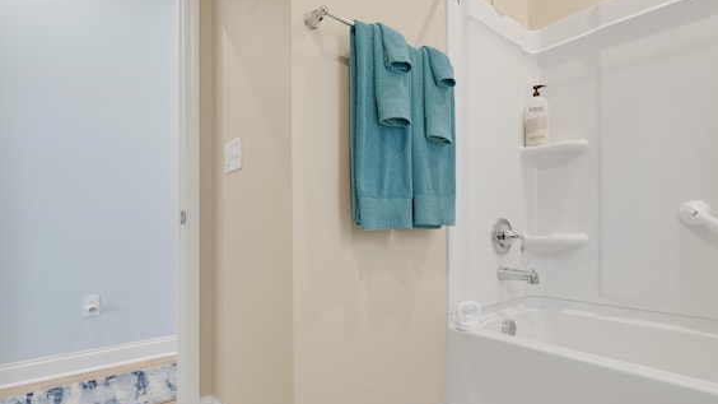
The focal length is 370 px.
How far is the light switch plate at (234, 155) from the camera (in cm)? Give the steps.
Endpoints: (232, 139), (233, 172)
Real size ≈ 12.6 cm
Size in pixels = √((233 − 232)² + (172 − 139)²) = 33 px
Distance from the camera = focal length × real size ÷ size in pixels = 370 × 12.6 ÷ 33 = 141.3 cm
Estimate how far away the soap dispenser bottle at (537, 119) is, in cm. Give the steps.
Endpoints: (536, 84), (536, 146)
Real size ≈ 32.3 cm
Size in pixels = 146 − 84 = 62 px
Distance from the camera = focal length × real size ÷ size in pixels = 370 × 32.3 ÷ 62 = 192.8 cm
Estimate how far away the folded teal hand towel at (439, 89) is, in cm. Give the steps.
Endpoints: (437, 49), (441, 143)
Real size ≈ 34.6 cm
Size in pixels = √((441 − 437)² + (143 − 49)²) = 94 px
Distance from the camera = focal length × real size ÷ size in pixels = 370 × 34.6 ÷ 94 = 136.2 cm
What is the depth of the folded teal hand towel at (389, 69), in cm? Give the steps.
Endpoints: (391, 27), (394, 127)
Real size ≈ 31.5 cm
Size in pixels = √((394 − 391)² + (127 − 27)²) = 100 px
Distance from the camera = focal length × real size ÷ size in pixels = 370 × 31.5 ÷ 100 = 116.5 cm
